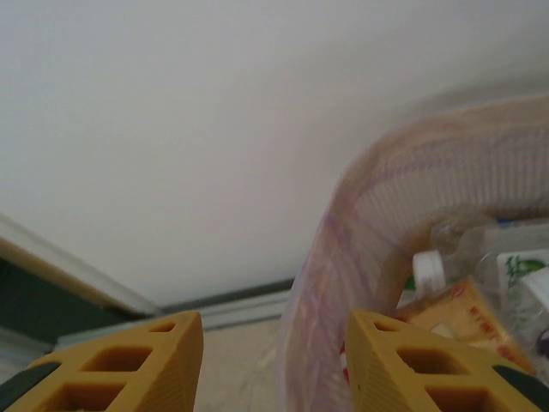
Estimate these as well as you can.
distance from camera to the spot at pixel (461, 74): 32.8cm
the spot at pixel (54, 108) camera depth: 38.7cm
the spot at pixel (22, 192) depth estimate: 50.7cm
